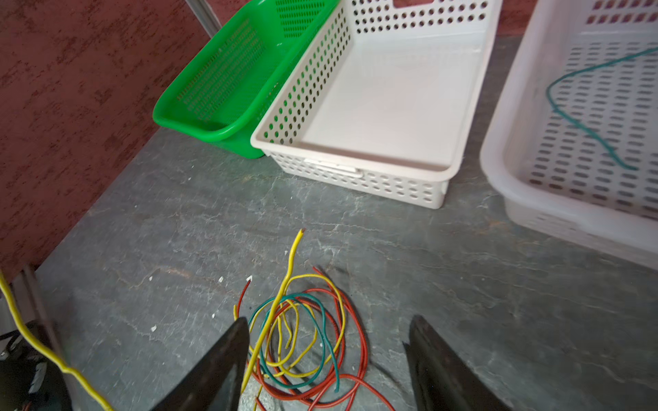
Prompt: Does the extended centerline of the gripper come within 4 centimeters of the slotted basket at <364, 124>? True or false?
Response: False.

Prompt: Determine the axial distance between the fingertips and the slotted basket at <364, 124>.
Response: Something like 31.4 centimeters.

